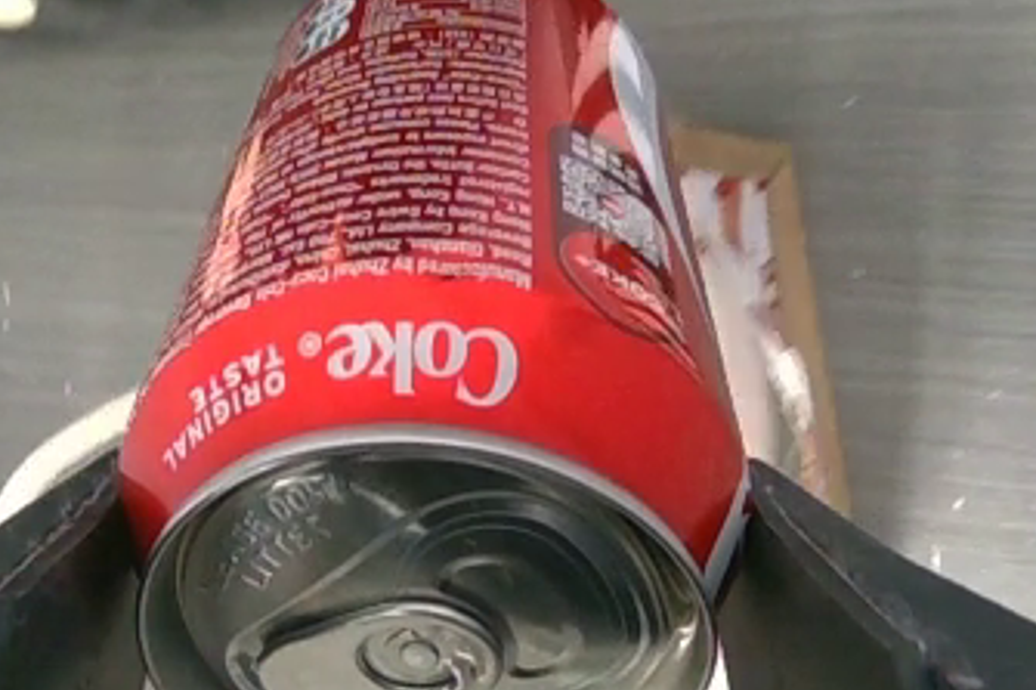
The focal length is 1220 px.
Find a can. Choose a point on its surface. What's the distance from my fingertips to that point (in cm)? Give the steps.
Where the fingertips would meet: at (435, 479), depth ≈ 14.9 cm
Can: at (431, 456), depth ≈ 10.3 cm
Ahead = object depth − fingertip depth = 10.3 − 14.9 = -4.6 cm
Right of the fingertips ≈ 0.0 cm
Down from the fingertips ≈ -0.7 cm
Total distance = √(ahead² + right² + down²) = √((-4.6)² + 0.0² + (-0.7)²) = 4.7 cm
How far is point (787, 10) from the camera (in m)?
0.460
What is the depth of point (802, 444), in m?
0.324
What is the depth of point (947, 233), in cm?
43.6
